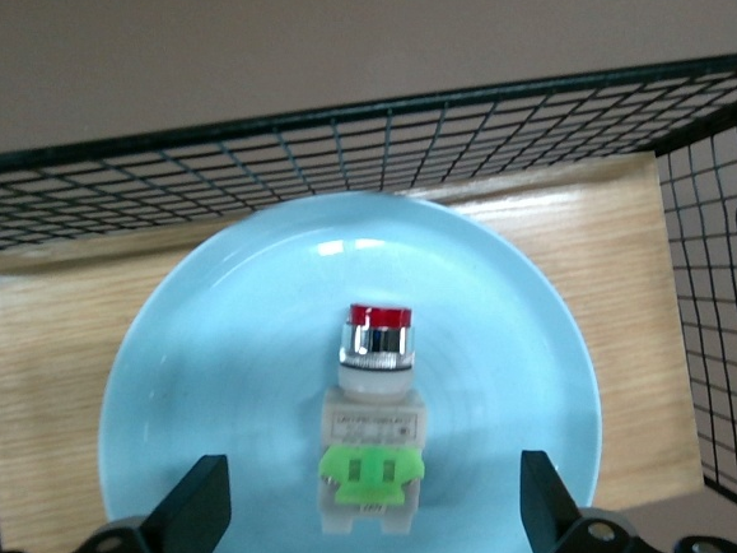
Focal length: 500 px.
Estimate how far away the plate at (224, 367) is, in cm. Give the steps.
Physical size ≈ 18.3 cm
Edge pixels: (108, 384), (596, 384)
Size in the image = 596 − 108 = 488 px
Depth = focal length × physical size / size in the image = 500 × 18.3 / 488 = 18.8 cm
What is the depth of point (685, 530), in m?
0.39
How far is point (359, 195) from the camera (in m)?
0.19
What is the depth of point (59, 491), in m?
0.19
